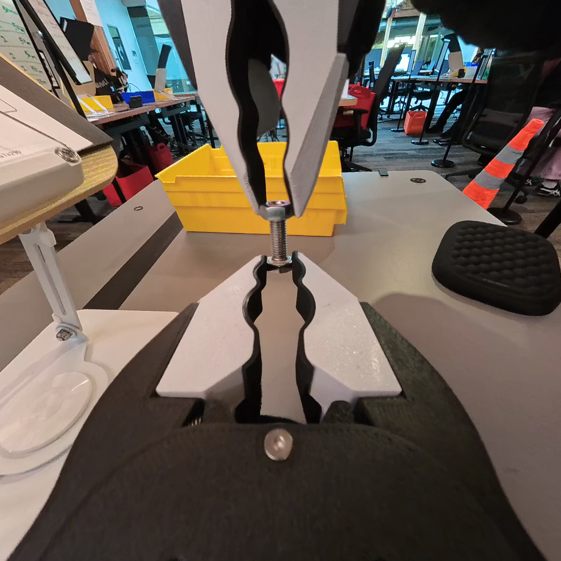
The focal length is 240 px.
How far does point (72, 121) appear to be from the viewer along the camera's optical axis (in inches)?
7.36

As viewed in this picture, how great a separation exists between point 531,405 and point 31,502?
373 mm

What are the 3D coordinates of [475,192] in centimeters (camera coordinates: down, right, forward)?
(-46.3, 102.2, 123.2)

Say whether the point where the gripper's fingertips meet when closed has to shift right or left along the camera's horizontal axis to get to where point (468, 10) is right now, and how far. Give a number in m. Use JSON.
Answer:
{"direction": "right", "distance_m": 0.132}

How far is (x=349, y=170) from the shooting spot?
2389 millimetres

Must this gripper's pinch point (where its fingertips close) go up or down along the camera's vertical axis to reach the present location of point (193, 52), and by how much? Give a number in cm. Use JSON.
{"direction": "up", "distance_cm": 8.5}

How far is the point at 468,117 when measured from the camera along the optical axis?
2686mm

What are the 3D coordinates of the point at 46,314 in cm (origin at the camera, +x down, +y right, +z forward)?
(4.2, -29.1, 29.2)

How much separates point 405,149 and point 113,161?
163.89 inches

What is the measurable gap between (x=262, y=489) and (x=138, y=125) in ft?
9.705

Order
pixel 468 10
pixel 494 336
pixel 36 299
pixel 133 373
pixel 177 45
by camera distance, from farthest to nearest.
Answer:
pixel 36 299 > pixel 494 336 > pixel 468 10 > pixel 177 45 > pixel 133 373

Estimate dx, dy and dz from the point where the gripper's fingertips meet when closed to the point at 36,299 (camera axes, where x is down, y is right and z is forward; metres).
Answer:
(0.040, -0.325, 0.162)

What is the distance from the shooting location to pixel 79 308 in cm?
29.7

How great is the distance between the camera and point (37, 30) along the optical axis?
87.3cm

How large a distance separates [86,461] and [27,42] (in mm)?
1385

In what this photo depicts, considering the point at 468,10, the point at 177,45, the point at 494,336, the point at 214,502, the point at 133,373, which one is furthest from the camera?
the point at 494,336

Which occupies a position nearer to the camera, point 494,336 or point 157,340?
point 157,340

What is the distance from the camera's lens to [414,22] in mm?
4929

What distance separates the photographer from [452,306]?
0.271 metres

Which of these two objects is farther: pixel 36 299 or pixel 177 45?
pixel 36 299

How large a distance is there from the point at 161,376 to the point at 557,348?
1.120ft

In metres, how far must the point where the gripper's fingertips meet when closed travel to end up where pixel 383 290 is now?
0.197

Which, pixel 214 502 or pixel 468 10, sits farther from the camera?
pixel 468 10

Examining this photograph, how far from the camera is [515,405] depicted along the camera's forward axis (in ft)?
0.626

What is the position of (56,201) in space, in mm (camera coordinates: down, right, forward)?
(-51, -146, 154)

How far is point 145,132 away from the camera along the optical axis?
3.157 metres

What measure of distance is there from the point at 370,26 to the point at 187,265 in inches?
12.92
